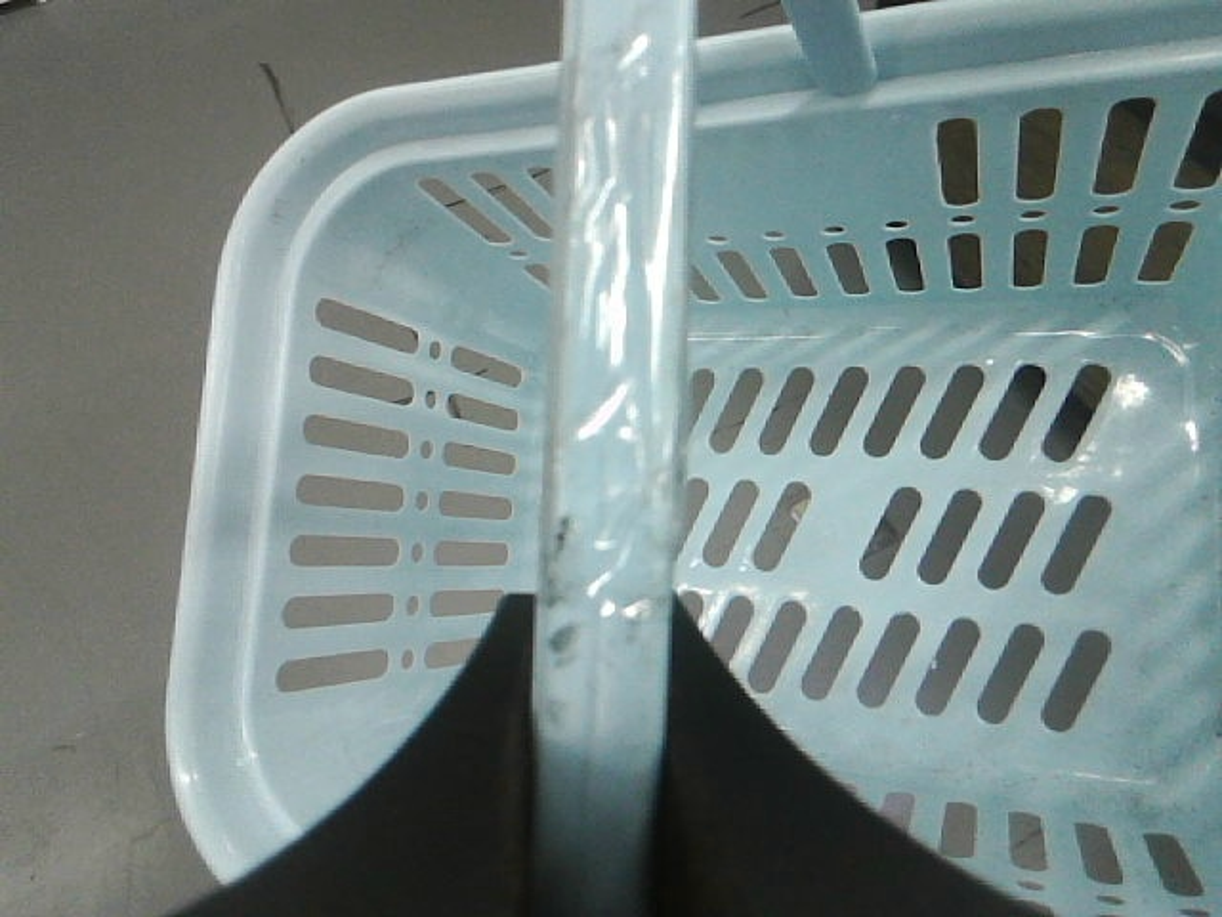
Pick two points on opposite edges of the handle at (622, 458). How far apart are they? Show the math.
Real size ≈ 1.3 cm
Edges: (547, 455), (679, 461)
Size in the image = √((679 - 547)² + (461 - 455)²) = 132 px
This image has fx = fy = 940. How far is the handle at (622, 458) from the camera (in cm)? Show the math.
Depth = focal length × real size / size in the image = 940 × 1.3 / 132 = 9.3 cm
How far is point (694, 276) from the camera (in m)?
0.332
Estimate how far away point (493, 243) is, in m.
0.303
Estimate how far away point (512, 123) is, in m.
0.241
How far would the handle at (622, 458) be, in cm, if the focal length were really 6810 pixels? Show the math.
Depth = focal length × real size / size in the image = 6810 × 1.3 / 132 = 67.1 cm
